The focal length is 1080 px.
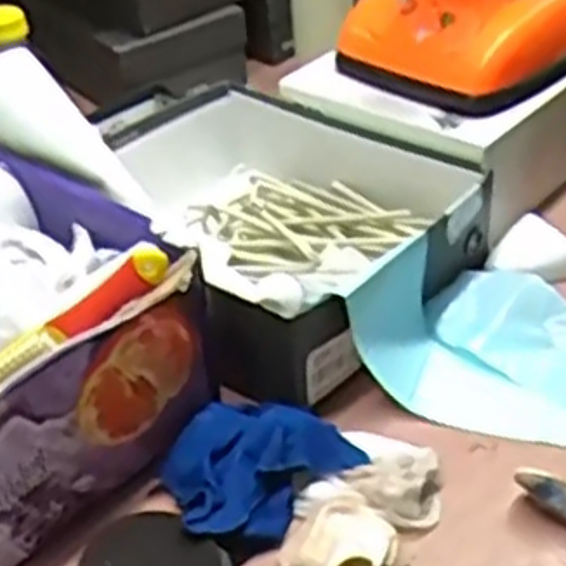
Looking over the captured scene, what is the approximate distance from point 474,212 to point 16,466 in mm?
398

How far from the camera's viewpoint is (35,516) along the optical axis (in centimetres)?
68.4

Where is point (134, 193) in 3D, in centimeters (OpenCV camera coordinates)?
(-10.9, -6.5, 81.1)

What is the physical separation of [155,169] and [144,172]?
0.01 m

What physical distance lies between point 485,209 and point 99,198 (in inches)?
12.13

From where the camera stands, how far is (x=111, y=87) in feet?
3.79

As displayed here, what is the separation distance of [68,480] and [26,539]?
4.4cm

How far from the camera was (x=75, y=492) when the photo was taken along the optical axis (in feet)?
2.32

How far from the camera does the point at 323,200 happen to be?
0.96 meters

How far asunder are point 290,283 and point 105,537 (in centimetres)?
21.1

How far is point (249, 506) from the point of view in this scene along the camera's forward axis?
0.68 meters

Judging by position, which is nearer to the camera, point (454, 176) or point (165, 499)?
point (165, 499)

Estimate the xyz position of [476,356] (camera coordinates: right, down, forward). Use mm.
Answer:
(147, 56, 807)

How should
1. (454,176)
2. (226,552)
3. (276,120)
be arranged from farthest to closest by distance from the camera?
(276,120) → (454,176) → (226,552)

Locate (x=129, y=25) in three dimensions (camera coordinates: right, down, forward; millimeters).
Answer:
(-149, -251, 1083)

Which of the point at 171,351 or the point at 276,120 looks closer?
the point at 171,351

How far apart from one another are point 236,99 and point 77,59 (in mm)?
247

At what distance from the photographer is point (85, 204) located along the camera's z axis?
30.13 inches

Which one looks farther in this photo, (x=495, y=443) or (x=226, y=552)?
(x=495, y=443)

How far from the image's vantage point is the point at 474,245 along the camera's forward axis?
872mm

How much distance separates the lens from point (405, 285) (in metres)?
0.81

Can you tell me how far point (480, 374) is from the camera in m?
0.81

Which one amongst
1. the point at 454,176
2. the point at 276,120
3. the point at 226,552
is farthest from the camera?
the point at 276,120
